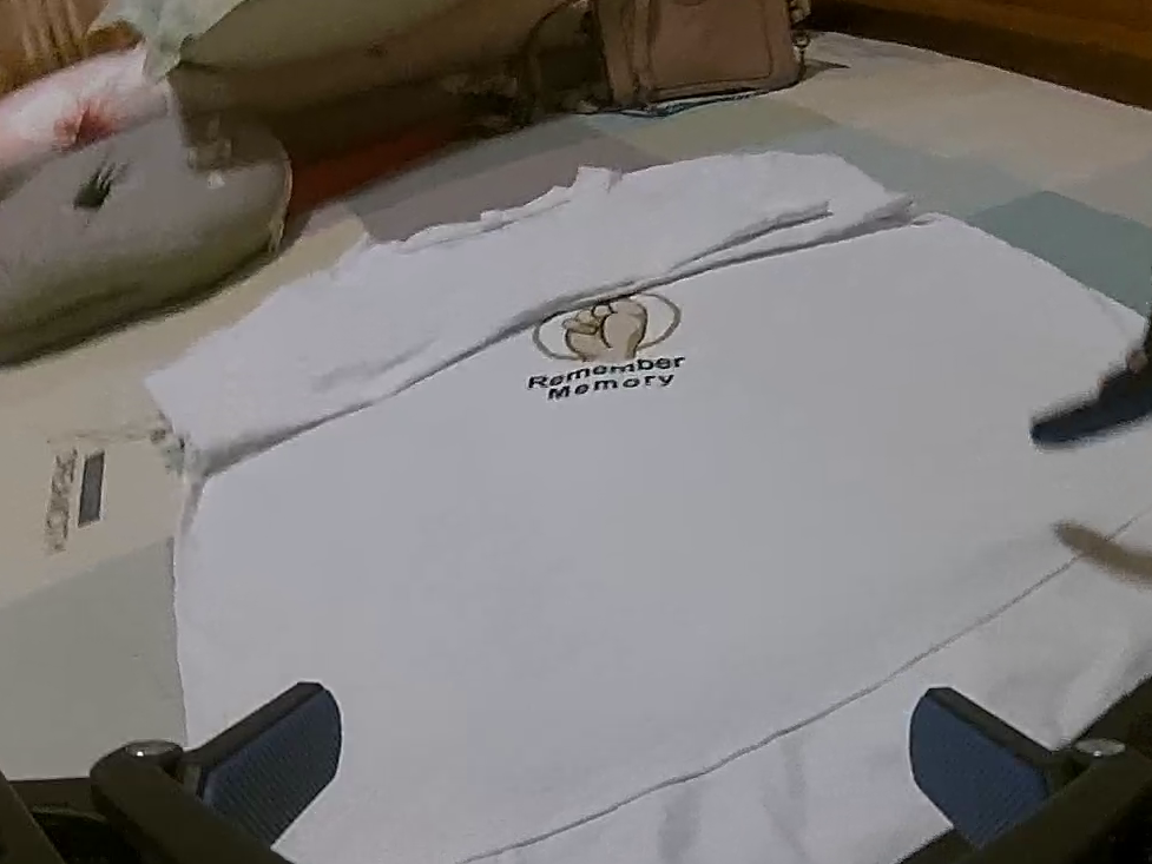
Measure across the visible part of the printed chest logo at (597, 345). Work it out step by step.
Actual span ~ 6.4 cm
Opposite edges: (542, 352), (669, 338)
Span in the image = sqrt((669 - 542)**2 + (352 - 338)**2) = 128 px
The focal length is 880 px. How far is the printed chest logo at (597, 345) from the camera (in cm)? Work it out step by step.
Depth = focal length * actual span / span in the image = 880 * 6.4 / 128 = 44.0 cm
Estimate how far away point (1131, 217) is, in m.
0.490
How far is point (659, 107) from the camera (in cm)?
82.3
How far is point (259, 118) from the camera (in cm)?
77.1
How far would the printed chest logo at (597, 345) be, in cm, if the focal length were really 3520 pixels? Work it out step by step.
Depth = focal length * actual span / span in the image = 3520 * 6.4 / 128 = 176.0 cm
